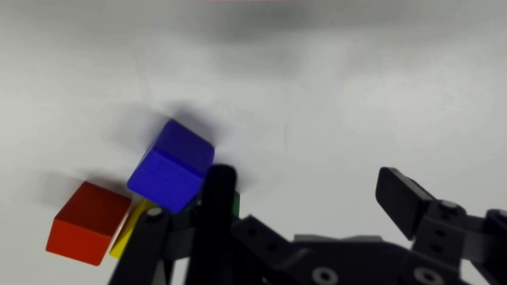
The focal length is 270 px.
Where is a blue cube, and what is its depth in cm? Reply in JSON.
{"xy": [170, 170], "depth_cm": 20.6}
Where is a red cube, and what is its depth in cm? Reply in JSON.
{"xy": [87, 224], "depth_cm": 24.4}
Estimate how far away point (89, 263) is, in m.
0.263
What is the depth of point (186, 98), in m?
0.231
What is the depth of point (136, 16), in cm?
19.8
